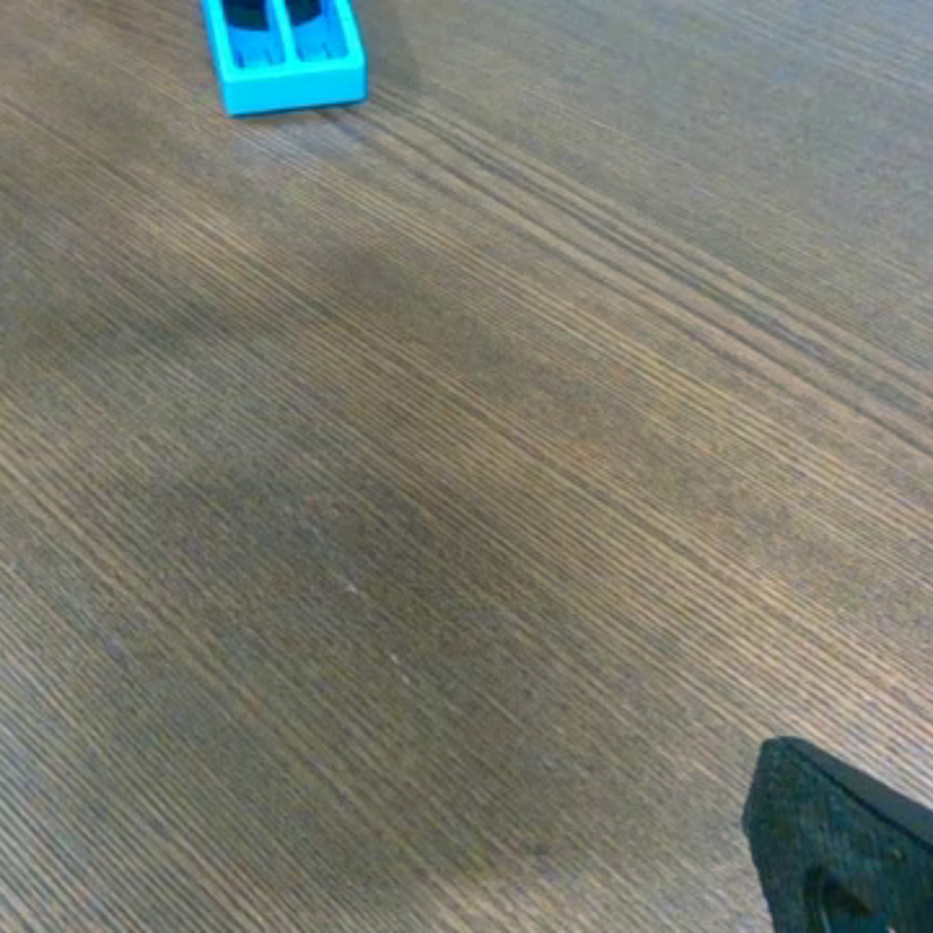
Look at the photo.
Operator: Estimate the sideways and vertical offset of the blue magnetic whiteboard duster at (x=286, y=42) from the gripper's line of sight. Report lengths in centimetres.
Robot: left: 3 cm; up: 8 cm
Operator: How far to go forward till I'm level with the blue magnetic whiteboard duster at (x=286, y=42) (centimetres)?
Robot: 27 cm
